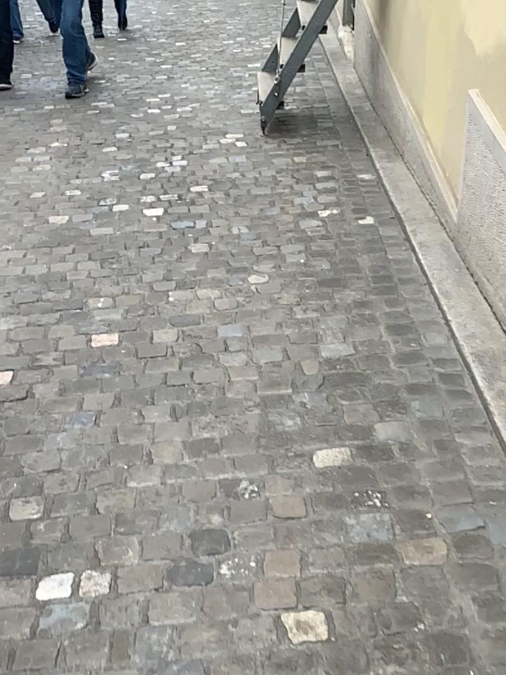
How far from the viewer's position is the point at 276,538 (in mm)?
2388

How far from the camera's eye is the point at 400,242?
4.09 m

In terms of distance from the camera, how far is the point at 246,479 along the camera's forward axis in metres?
2.61

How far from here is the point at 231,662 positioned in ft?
6.70

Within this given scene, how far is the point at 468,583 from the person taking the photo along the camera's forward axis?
7.23ft

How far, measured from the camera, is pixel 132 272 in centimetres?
390

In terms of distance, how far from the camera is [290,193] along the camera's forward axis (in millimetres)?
4730

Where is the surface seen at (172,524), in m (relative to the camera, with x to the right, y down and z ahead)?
(-0.19, 0.43, 2.46)

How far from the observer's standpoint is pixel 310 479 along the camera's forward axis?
2.59 metres

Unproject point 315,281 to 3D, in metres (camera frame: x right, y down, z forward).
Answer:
(0.22, -0.20, 3.74)

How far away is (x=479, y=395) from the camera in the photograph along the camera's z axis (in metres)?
2.90

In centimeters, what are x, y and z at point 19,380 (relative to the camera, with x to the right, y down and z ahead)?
(-70, 13, 315)
